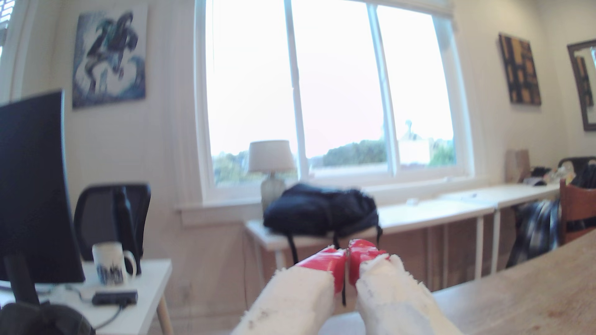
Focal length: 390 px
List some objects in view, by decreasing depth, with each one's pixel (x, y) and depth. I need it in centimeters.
brown wall art: [522, 83]; 243.9 cm
brown wall art: [586, 92]; 226.7 cm
table lamp: [270, 157]; 161.1 cm
blue painting: [109, 65]; 160.9 cm
black office chair: [94, 219]; 126.8 cm
black usb hub: [123, 298]; 60.7 cm
black computer monitor: [36, 225]; 55.4 cm

